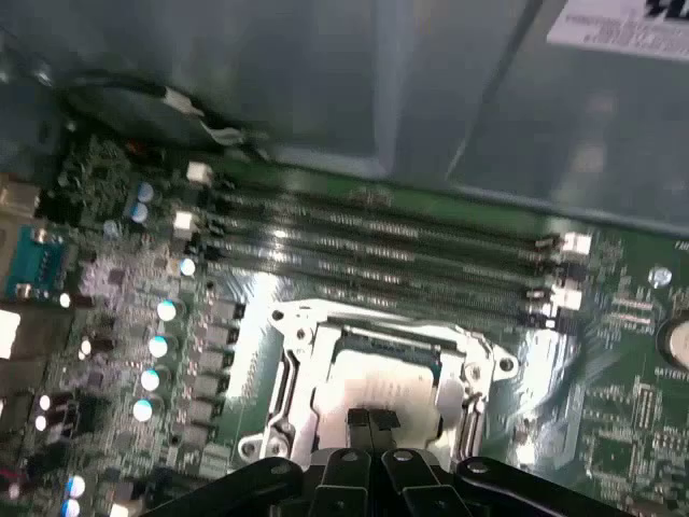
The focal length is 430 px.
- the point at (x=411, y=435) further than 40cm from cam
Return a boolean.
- False
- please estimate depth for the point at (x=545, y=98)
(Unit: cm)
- 11.6cm, roughly.
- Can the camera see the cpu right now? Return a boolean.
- True
